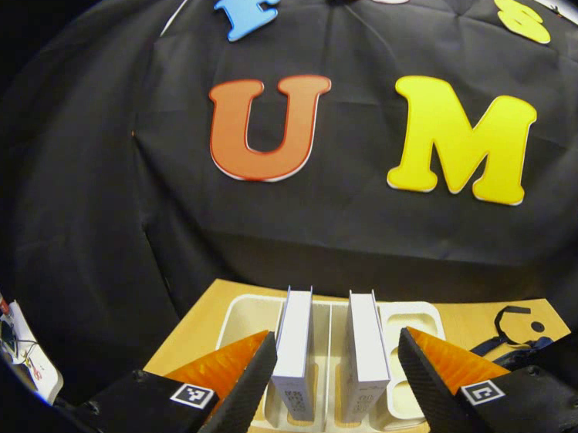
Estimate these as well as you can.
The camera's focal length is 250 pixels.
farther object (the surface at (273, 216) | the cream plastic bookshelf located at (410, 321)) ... the surface at (273, 216)
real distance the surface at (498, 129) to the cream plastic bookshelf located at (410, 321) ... 0.45 m
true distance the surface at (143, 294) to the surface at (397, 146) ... 0.89 m
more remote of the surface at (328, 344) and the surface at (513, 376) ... the surface at (328, 344)
